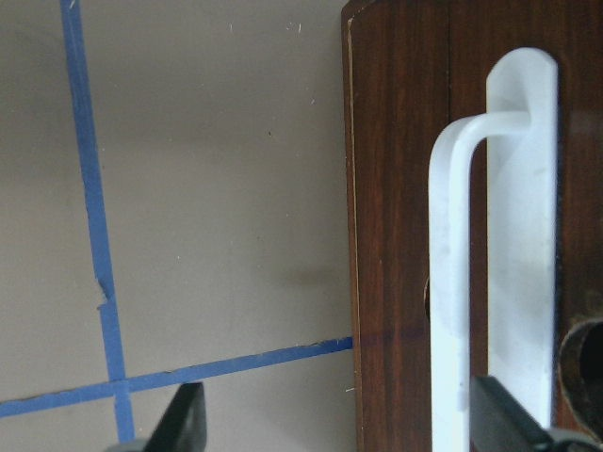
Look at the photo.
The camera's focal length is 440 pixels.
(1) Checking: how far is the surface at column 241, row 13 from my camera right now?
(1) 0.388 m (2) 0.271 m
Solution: (2)
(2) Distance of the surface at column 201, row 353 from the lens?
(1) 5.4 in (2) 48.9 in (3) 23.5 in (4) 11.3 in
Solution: (4)
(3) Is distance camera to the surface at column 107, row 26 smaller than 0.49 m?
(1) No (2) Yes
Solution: (2)
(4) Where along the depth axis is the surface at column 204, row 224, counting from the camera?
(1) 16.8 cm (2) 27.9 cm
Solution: (2)
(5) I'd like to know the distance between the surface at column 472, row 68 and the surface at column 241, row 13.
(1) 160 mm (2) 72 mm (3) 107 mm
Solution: (1)
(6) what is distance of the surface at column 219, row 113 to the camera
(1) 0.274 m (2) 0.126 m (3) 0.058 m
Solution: (1)
